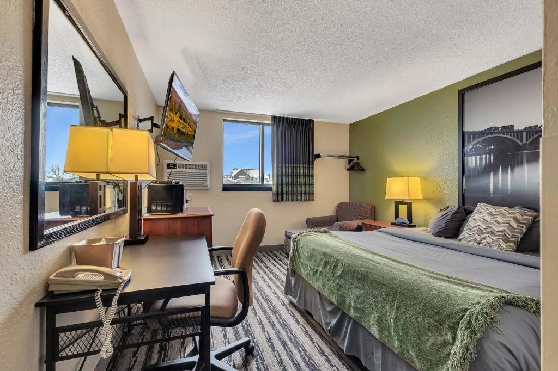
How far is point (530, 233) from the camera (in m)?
2.172
